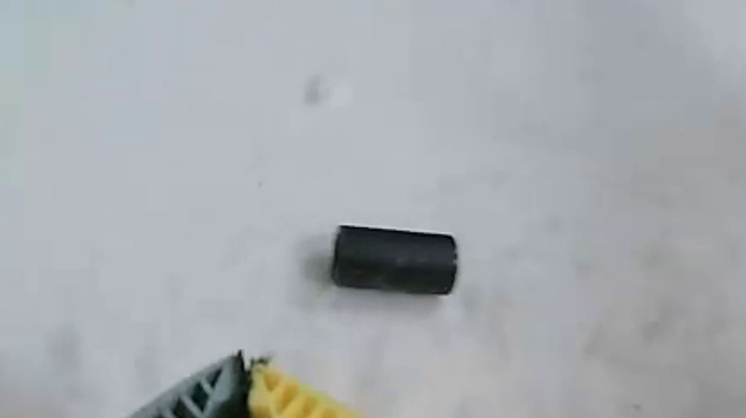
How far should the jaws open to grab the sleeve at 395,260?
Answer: 0.019 m
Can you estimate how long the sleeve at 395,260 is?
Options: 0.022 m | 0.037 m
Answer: 0.037 m
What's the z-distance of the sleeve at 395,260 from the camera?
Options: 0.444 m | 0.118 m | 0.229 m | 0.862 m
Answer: 0.229 m
